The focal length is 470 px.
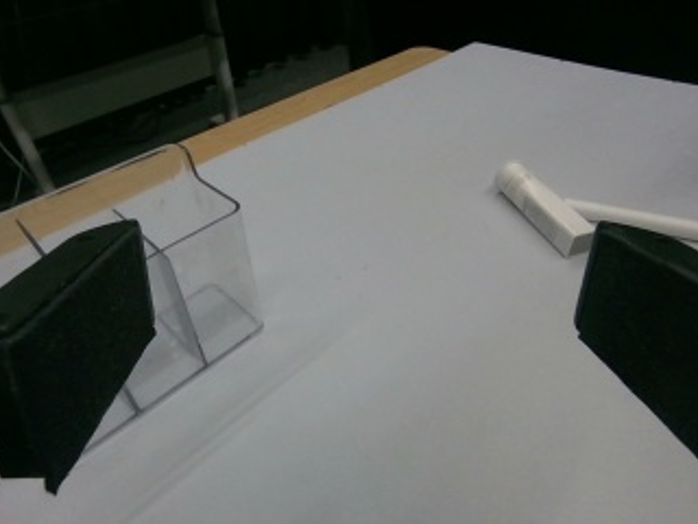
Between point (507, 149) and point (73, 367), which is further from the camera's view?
point (507, 149)

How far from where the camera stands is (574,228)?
1.019ft

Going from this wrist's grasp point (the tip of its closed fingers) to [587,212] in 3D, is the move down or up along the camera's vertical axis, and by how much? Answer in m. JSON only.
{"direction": "up", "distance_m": 0.041}

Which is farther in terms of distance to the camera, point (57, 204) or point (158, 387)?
point (158, 387)

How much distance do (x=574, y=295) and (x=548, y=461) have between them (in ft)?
0.374

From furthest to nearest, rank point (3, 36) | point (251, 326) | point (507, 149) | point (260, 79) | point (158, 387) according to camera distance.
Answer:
point (260, 79) > point (3, 36) > point (507, 149) > point (251, 326) > point (158, 387)

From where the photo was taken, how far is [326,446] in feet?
0.732

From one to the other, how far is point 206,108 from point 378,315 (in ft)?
7.228

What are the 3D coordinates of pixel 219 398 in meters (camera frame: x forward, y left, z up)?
(0.245, 0.068, -0.072)

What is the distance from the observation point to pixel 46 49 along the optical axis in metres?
1.588

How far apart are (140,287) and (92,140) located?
2.295 meters

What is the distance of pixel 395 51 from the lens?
129.2 cm

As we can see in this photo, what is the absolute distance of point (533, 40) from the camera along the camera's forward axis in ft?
2.617

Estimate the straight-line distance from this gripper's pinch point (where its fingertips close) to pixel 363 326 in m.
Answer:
0.170

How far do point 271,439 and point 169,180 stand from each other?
0.483 ft

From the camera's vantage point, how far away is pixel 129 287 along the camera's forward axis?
8.4cm

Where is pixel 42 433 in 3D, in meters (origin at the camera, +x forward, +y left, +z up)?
(0.062, 0.042, -0.023)

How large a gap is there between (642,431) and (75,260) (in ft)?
0.812

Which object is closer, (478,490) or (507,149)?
(478,490)

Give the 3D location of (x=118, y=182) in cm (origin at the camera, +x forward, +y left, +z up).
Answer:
(23.8, 11.9, 4.1)

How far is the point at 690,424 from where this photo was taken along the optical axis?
0.076m

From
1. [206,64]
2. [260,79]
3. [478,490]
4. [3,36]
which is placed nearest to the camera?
[478,490]

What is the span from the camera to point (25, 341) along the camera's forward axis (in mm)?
59

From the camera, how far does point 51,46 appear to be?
5.235ft

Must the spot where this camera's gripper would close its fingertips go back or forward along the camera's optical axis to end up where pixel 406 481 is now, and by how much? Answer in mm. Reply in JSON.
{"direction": "forward", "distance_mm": 97}

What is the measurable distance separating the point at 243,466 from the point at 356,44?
60.45 inches

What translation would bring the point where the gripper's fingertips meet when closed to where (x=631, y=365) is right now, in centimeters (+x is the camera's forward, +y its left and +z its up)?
(-2.7, -4.5, -1.2)
